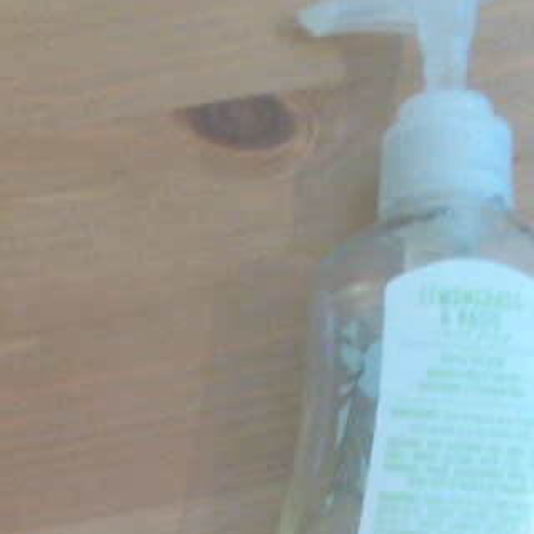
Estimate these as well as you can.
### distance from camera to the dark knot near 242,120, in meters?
0.242 m

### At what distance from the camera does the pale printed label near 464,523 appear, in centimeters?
17.6 cm

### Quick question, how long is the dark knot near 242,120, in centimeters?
2.4 cm

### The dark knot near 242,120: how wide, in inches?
0.5 in

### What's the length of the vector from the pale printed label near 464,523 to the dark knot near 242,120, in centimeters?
11.4 cm

